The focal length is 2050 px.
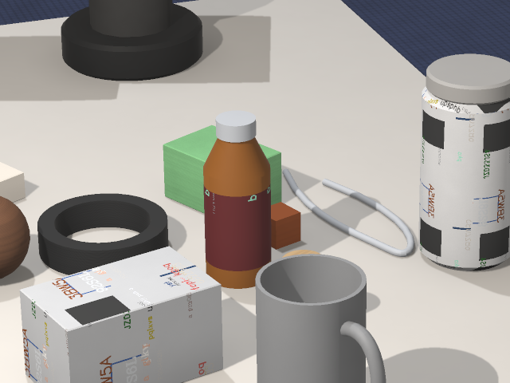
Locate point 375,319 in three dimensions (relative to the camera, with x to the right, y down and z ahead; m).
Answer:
(0.089, 0.094, 1.510)

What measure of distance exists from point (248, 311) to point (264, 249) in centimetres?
5.5

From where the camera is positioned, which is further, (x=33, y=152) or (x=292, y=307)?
(x=33, y=152)

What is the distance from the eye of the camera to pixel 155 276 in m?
1.43

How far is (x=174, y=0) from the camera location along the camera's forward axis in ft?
15.70

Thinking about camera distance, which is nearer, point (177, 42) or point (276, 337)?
point (276, 337)

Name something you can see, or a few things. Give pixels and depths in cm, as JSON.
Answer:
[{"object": "box", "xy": [124, 323], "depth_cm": 138.5}]

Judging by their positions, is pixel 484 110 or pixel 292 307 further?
pixel 484 110

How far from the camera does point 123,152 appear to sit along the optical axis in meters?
1.79

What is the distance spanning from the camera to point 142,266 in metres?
1.44

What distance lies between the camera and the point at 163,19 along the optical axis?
6.425 ft

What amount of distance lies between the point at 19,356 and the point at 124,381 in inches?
4.10

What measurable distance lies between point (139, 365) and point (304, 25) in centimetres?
73.5

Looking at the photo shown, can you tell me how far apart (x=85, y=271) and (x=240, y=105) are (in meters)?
0.48

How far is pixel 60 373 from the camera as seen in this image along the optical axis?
1.39 metres

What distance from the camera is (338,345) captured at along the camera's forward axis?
1.32 meters

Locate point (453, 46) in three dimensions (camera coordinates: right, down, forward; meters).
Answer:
(0.434, -0.317, 4.491)

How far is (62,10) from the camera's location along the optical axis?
15.528ft
